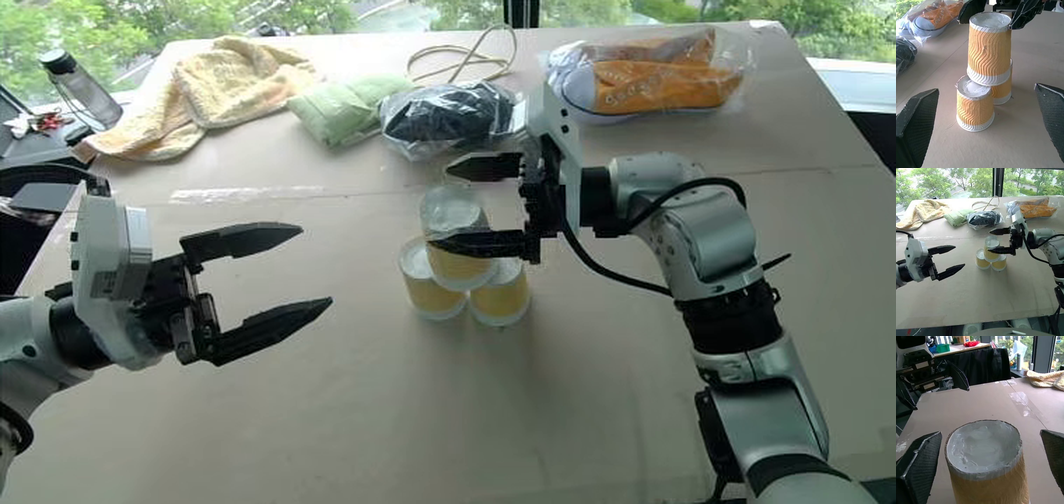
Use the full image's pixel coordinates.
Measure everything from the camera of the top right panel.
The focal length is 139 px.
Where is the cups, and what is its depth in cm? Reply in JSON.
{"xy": [989, 52], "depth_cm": 18.3}
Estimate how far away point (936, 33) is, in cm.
48.8
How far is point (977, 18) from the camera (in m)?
0.187
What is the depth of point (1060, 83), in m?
0.318
